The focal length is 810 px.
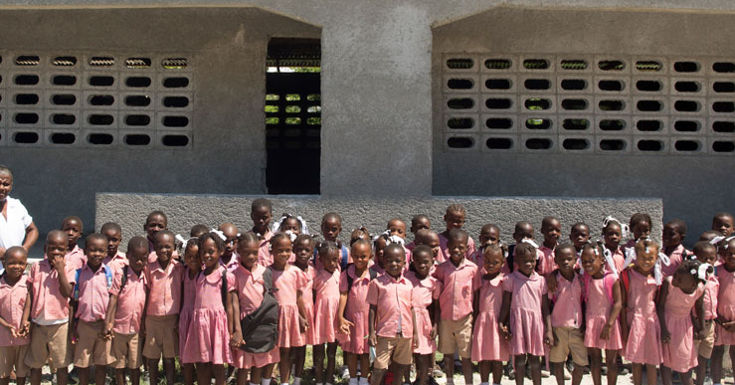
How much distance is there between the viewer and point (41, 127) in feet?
27.8

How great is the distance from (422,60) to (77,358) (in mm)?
3841

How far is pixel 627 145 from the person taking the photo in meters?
8.70

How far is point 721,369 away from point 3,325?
4693 millimetres

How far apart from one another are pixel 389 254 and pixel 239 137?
3857 millimetres

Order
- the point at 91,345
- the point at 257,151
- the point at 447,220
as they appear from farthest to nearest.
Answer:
the point at 257,151, the point at 447,220, the point at 91,345

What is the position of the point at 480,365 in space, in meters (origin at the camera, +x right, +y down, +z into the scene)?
(0.74, 1.14, 5.40)

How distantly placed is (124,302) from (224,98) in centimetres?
396

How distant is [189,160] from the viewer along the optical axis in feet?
27.9

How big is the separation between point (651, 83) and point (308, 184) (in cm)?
476

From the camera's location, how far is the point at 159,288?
494 centimetres

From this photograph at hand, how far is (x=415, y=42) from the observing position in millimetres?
7095

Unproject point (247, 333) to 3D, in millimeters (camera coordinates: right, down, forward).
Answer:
(-729, 853, 4869)

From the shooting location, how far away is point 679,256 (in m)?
5.71

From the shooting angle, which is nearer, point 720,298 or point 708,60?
point 720,298

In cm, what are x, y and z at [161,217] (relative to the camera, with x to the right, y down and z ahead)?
(-148, 18, 575)

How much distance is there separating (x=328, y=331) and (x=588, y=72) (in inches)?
191

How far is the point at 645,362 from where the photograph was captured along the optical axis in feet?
17.2

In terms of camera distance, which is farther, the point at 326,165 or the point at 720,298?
the point at 326,165

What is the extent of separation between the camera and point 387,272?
5.16m

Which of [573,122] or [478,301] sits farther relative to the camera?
[573,122]

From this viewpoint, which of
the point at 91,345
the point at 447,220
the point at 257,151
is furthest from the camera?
the point at 257,151

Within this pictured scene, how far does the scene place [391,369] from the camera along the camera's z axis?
214 inches
